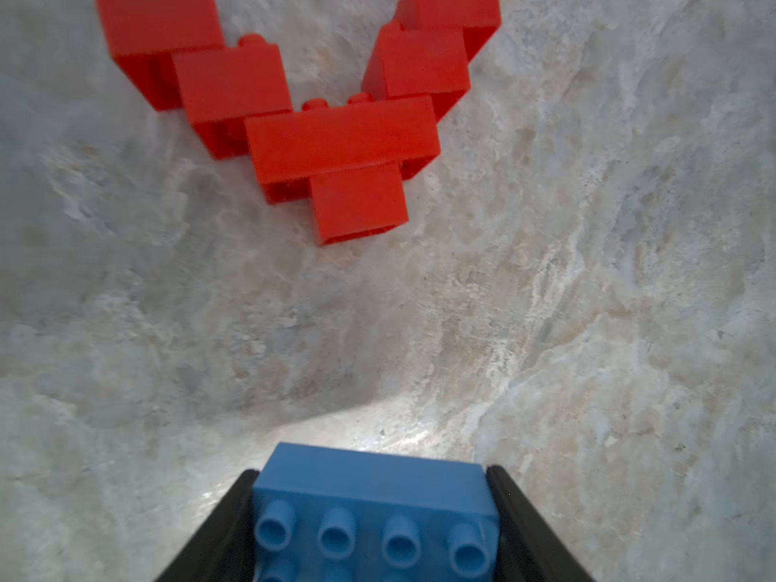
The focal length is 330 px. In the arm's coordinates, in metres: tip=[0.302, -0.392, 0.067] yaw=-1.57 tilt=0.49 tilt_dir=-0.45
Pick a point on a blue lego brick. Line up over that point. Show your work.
Blue lego brick: pixel (354, 516)
Where the gripper would land: (372, 480)
Gap right in the image ≈ -0.007 m
Gap up in the image ≈ -0.002 m
Image right, in the arm's axes = (cos(yaw), sin(yaw)) = (cos(-1.57), sin(-1.57)) = (0.001, -1.000)
Image up, in the arm's axes = (-sin(yaw), cos(yaw)) = (1.000, 0.001)
Move = gap right × image right + gap up × image up = -0.007 × (0.001, -1.000) + (-0.002) × (1.000, 0.001) = (-0.002, 0.007) m
Target = tip + move = (0.302, -0.392) + (-0.002, 0.007) = (0.300, -0.385) m
Length of the move = √((-0.002)² + 0.007²) = 0.007 m
Lined up already (within 0.02 m)? 0.007 < 0.02, so yes
